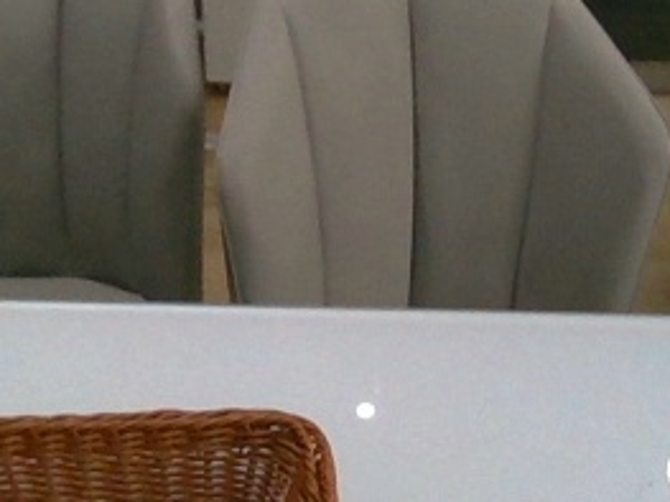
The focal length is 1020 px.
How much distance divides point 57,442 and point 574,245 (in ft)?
2.309

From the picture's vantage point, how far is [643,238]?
107.7 cm

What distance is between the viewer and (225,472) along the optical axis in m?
0.554

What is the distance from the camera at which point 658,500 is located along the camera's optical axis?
2.045 ft

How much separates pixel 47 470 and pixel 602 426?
0.371m

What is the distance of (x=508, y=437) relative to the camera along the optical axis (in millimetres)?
671

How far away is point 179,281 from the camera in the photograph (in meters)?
1.281

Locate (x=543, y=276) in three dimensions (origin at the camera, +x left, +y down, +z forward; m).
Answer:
(-0.230, 0.030, 1.137)

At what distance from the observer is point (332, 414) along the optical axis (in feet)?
2.238

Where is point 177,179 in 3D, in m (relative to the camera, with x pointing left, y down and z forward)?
(0.189, -0.083, 1.220)

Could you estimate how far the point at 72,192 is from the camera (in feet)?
4.247

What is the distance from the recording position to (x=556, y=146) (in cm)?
108.4

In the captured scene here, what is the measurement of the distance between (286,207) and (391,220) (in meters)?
0.128

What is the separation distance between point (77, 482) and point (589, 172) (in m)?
0.695

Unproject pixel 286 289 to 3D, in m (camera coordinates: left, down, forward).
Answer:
(0.052, 0.042, 1.073)

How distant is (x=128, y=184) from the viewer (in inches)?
49.09

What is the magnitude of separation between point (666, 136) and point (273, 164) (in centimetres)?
39.5
